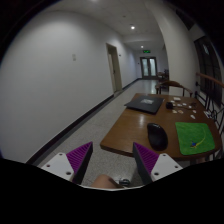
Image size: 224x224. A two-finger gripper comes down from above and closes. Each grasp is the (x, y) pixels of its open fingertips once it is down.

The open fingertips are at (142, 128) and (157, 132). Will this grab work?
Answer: No

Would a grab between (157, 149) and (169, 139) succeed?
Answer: No

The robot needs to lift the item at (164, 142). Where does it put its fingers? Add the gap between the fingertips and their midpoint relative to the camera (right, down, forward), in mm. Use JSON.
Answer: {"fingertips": [[146, 136], [166, 130]], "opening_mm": 87, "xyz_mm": [164, 78, 282]}

